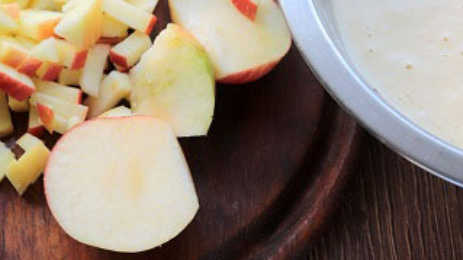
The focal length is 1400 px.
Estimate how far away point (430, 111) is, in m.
0.595
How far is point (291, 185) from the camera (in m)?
0.612
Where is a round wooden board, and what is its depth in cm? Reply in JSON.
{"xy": [19, 241], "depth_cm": 59.2}
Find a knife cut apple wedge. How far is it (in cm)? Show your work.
Position in the image: (121, 183)
Edge pixels: (45, 169), (198, 201)
Size in pixels = sqrt((198 - 45)^2 + (201 - 169)^2) = 156 px
True size: about 6.5 cm
Depth = focal length * true size / size in pixels = 1400 * 6.5 / 156 = 58.3 cm
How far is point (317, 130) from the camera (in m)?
0.622
